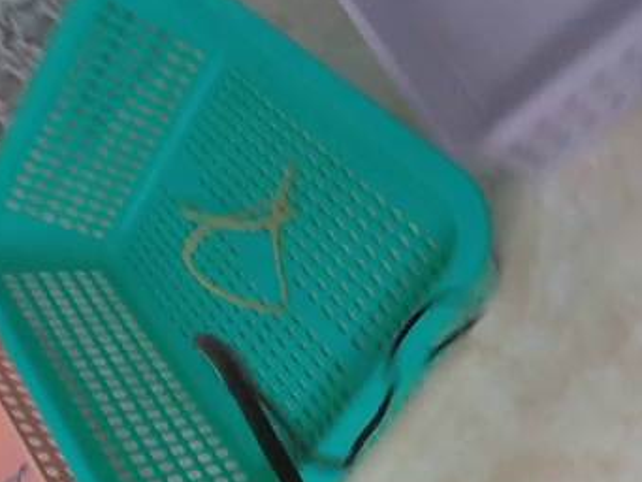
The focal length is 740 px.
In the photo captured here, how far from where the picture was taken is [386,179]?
434 mm

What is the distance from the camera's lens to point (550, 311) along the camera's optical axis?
367mm

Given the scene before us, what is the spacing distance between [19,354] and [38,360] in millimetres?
13

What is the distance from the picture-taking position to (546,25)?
0.394 meters

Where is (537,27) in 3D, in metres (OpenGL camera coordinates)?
(0.114, 0.111, -0.397)

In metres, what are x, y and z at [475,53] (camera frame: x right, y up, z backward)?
(0.085, 0.103, -0.417)

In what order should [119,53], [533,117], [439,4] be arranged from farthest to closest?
1. [119,53]
2. [439,4]
3. [533,117]

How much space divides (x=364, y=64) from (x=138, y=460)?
10.89 inches

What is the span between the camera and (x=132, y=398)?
46.7cm

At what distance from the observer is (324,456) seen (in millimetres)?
308

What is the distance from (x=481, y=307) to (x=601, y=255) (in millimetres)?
67

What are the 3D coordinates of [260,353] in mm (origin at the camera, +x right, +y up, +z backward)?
(-39, -72, -474)

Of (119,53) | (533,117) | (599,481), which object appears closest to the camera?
(533,117)

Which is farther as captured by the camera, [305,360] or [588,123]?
[305,360]

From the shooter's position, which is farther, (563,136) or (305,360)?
(305,360)

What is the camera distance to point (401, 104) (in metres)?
0.447

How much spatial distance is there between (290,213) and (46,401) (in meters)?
0.189

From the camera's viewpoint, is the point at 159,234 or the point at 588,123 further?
the point at 159,234

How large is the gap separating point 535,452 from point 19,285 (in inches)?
14.28

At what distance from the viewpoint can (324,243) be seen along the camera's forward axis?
458 millimetres

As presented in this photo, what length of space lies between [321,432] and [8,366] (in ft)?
0.888

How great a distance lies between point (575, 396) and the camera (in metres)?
0.351

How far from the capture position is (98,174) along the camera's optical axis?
553 millimetres
